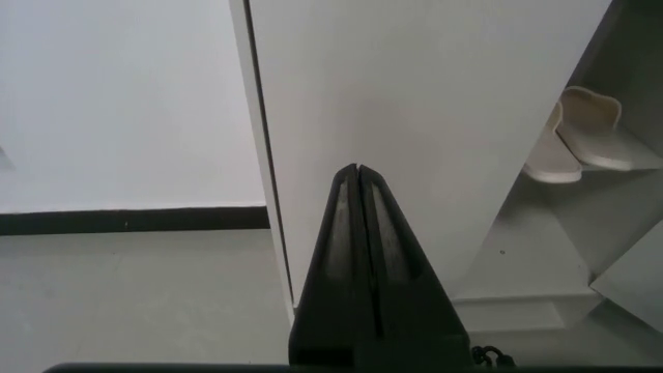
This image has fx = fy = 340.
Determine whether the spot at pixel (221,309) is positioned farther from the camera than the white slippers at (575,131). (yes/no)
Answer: yes
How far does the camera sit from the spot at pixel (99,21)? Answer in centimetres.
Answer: The depth is 45.7 cm.
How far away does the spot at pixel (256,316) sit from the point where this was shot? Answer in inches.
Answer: It's roughly 24.1 in from the lens.
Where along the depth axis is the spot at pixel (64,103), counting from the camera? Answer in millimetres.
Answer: The spot at pixel (64,103) sits about 537 mm away.
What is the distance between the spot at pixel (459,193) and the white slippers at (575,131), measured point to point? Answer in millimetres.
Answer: Looks like 215 mm.
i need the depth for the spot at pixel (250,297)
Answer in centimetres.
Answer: 63.6 cm or so.
